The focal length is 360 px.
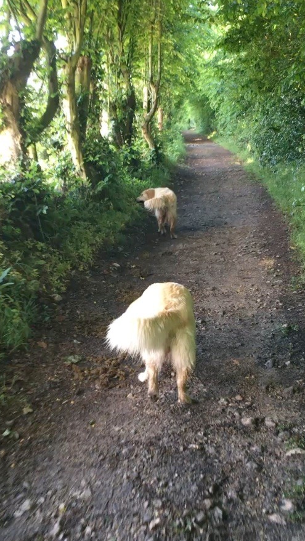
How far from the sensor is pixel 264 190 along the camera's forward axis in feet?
36.6

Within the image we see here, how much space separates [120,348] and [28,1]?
6.46 metres

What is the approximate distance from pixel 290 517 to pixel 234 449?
1.91ft

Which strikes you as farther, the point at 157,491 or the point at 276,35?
the point at 276,35

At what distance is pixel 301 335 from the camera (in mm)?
4028

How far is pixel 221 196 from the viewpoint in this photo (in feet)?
37.3

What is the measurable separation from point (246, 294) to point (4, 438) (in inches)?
137

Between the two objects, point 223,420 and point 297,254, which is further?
point 297,254

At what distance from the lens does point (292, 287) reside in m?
5.08

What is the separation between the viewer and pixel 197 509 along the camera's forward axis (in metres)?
2.26

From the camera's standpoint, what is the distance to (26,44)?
5531 mm

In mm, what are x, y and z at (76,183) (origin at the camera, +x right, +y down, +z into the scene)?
(-1561, -1794, 7384)

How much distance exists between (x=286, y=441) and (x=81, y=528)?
1.52m

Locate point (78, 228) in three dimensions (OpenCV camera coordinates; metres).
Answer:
(-1.32, -0.76, 6.44)

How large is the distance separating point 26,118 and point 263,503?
6.13 metres

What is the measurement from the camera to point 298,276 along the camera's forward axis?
5.34 m

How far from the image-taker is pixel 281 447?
2.68m

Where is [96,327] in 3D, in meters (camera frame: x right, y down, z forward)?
(-0.69, 0.70, 4.47)

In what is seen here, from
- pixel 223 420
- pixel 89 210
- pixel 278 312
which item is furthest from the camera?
pixel 89 210

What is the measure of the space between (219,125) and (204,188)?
1751 cm

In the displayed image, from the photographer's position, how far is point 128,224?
321 inches

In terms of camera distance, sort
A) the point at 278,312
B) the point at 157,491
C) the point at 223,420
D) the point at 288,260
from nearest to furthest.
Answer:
the point at 157,491
the point at 223,420
the point at 278,312
the point at 288,260

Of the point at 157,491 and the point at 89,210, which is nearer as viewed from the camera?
the point at 157,491
